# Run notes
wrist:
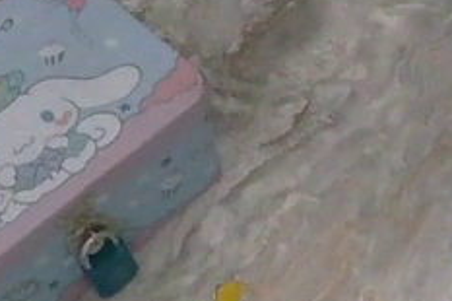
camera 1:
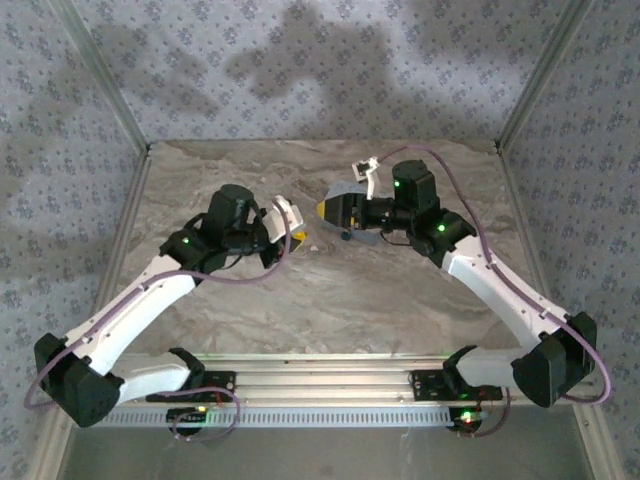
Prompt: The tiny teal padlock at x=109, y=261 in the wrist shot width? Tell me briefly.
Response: I'd put it at 2.5 cm.

